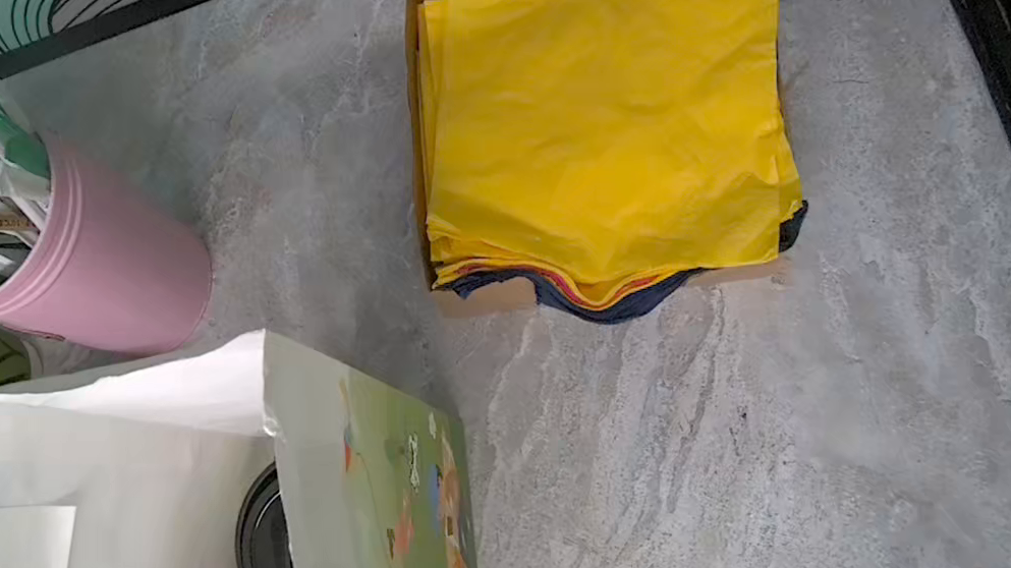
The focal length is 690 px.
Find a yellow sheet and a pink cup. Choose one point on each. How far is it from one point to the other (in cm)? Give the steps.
Yellow sheet: pixel (610, 165), depth ≈ 41.3 cm
Pink cup: pixel (114, 279), depth ≈ 41.5 cm
Gap in the image plane ≈ 30.5 cm
Depth gap = 41.5 - 41.3 = 0.2 cm
Distance = sqrt(gap in the image plane^2 + depth gap^2) = sqrt(30.5^2 + 0.2^2) = 30.5 cm
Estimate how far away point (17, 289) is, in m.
0.36
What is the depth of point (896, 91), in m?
0.42
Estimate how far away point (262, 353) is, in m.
0.20
